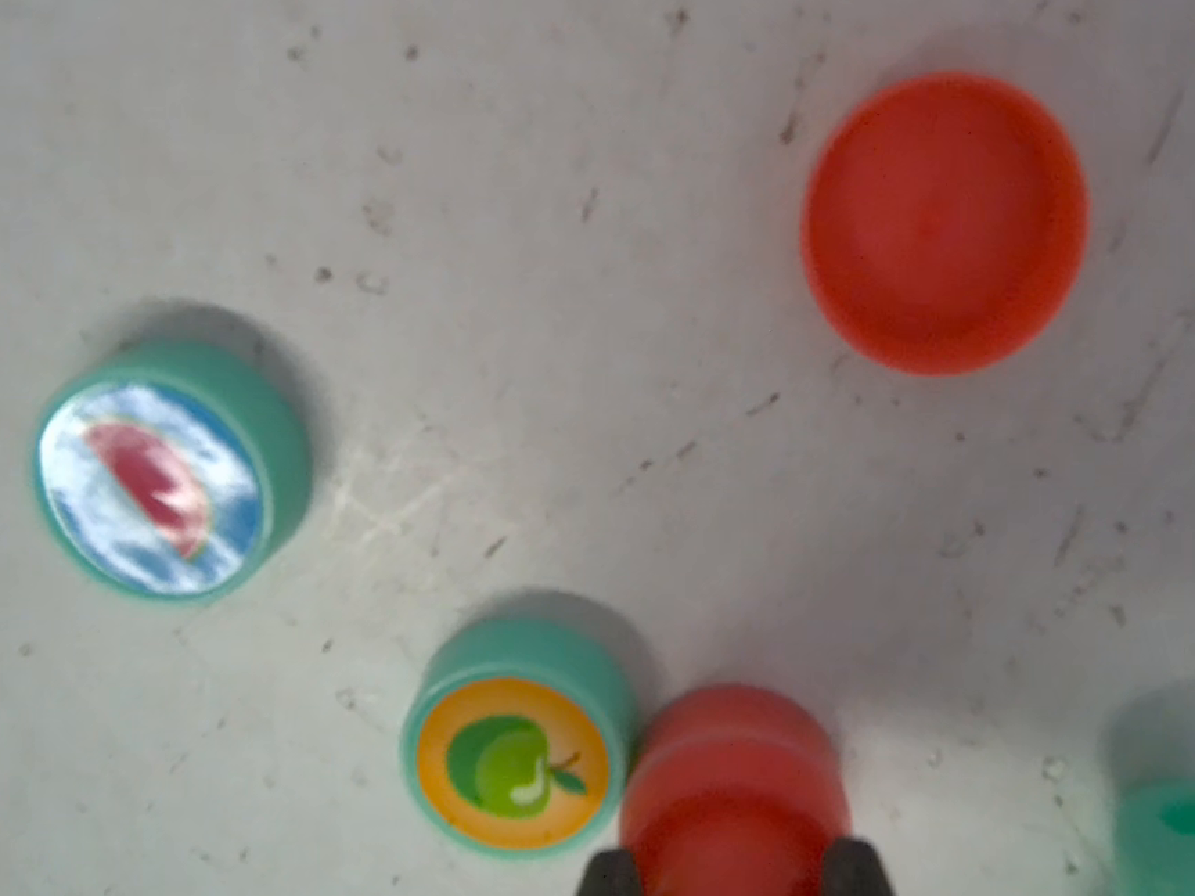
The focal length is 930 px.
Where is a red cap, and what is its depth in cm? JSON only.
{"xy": [942, 222], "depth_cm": 9.1}
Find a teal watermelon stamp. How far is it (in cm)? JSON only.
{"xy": [168, 470], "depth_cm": 9.6}
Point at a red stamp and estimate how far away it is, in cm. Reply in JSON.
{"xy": [729, 824], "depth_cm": 9.5}
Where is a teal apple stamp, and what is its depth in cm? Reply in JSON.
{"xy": [518, 747], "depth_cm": 10.6}
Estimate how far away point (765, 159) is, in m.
0.09
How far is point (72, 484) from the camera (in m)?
0.10
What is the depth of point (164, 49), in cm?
9.2
